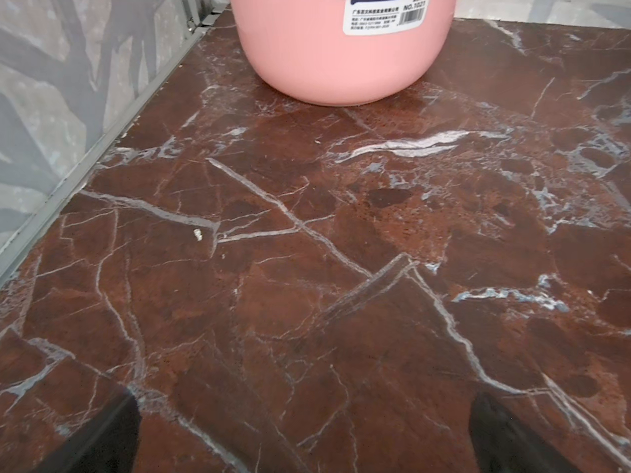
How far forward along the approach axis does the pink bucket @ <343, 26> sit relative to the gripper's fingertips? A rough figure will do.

The pink bucket @ <343, 26> is 7 inches ahead.

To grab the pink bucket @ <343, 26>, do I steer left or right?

The answer is right.

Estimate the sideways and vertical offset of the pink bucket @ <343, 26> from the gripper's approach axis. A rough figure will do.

Shift 1 inch right and 4 inches up.

